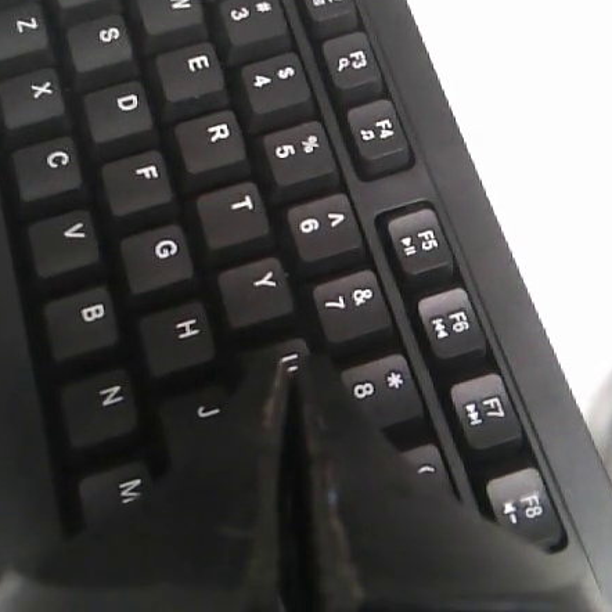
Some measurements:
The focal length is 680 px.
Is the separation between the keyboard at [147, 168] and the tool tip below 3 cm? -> no
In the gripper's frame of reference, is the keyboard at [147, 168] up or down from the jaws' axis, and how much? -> up: 3.6 cm
